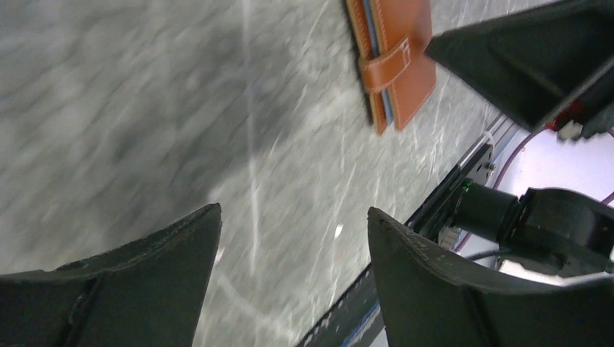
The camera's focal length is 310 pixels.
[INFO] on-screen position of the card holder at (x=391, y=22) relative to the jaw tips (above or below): above
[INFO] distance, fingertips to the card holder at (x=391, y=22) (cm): 13
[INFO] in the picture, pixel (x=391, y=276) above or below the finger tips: below
